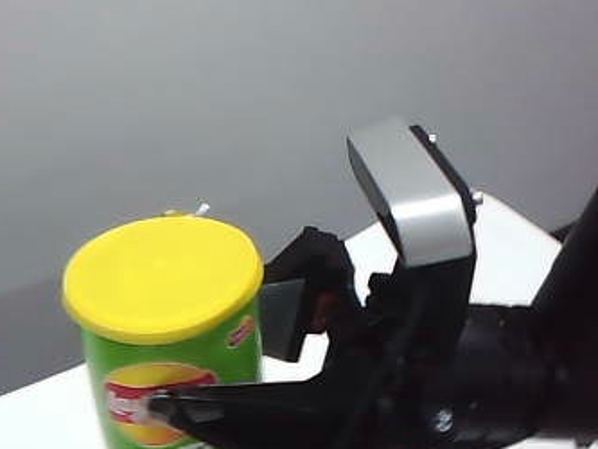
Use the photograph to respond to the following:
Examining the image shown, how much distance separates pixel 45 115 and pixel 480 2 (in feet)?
2.185

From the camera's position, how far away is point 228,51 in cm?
95.6

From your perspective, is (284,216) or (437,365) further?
(284,216)

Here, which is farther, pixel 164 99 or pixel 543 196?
pixel 543 196

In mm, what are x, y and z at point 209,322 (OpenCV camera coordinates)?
(-30, 32, 268)

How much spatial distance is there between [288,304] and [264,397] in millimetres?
86

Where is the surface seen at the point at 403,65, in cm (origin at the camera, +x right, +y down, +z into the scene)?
(14.6, -22.5, 117.2)

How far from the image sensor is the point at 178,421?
0.902 ft

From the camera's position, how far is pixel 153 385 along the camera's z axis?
0.276 m

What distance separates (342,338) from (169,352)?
0.080 metres

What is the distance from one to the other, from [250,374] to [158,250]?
5.7 centimetres

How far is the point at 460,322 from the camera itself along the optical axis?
29.2 centimetres

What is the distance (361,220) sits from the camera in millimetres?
1318

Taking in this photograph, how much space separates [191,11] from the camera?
890 millimetres

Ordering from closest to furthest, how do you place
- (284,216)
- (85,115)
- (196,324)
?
1. (196,324)
2. (85,115)
3. (284,216)

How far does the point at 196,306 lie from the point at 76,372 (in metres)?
0.327

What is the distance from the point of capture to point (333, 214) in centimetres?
126.4

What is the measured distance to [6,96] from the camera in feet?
2.639

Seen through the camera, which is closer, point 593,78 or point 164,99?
point 164,99

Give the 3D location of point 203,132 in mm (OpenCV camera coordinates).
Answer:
(-118, -115, 1002)

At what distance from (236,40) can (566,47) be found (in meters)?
0.697

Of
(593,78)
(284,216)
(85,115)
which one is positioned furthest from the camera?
(593,78)

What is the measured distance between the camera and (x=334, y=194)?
4.065 feet
